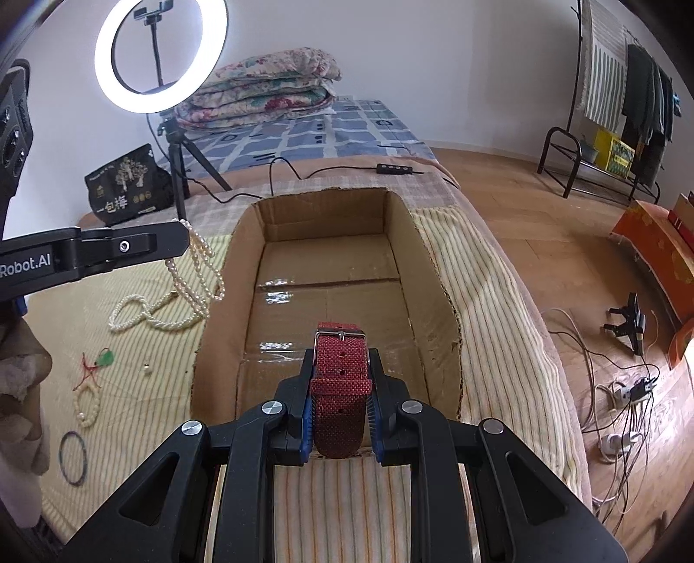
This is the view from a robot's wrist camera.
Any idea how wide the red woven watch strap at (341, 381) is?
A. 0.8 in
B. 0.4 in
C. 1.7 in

A

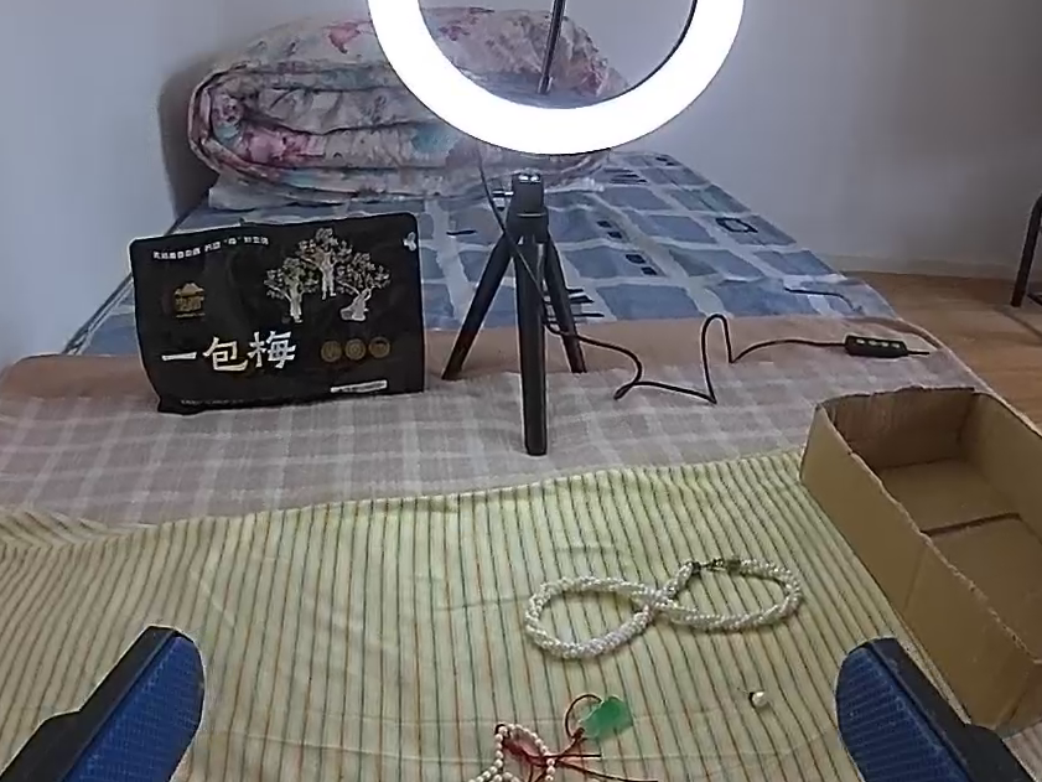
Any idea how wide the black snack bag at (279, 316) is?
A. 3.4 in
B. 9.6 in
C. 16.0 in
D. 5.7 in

D

